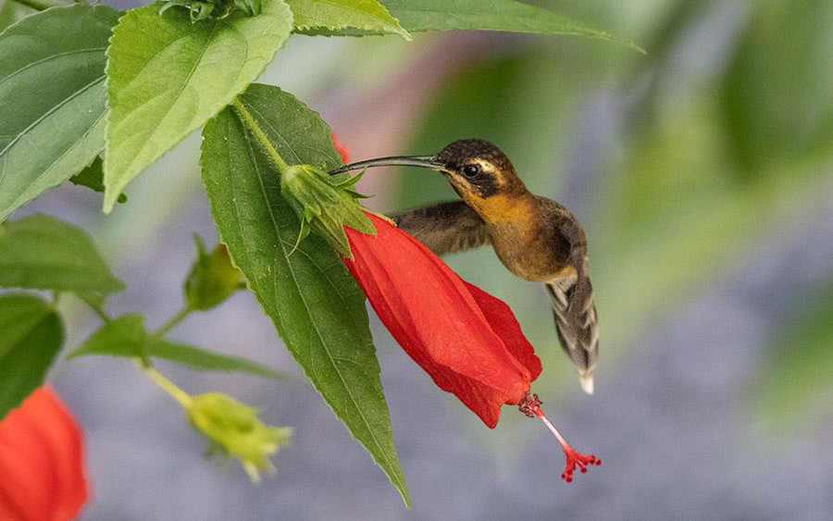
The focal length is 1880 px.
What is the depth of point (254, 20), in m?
0.353
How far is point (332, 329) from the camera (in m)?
0.367
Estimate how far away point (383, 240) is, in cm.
37.8
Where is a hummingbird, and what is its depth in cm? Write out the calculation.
Location: (509, 235)
Edge pixels: (391, 155), (598, 333)
Apparent size = √((598 − 391)² + (333 − 155)²) = 273 px
Actual size ≈ 5.4 cm
Distance from the camera = focal length × actual size ÷ apparent size = 1880 × 5.4 ÷ 273 = 37.2 cm
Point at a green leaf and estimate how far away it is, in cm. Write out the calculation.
Location: (304, 273)
Edge pixels: (242, 95), (408, 502)
Apparent size = √((408 − 242)² + (502 − 95)²) = 440 px
Actual size ≈ 8.5 cm
Distance from the camera = focal length × actual size ÷ apparent size = 1880 × 8.5 ÷ 440 = 36.3 cm
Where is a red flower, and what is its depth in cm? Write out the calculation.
Location: (449, 326)
Edge pixels: (332, 137), (585, 470)
Apparent size = √((585 − 332)² + (470 − 137)²) = 418 px
Actual size ≈ 8.2 cm
Distance from the camera = focal length × actual size ÷ apparent size = 1880 × 8.2 ÷ 418 = 36.9 cm
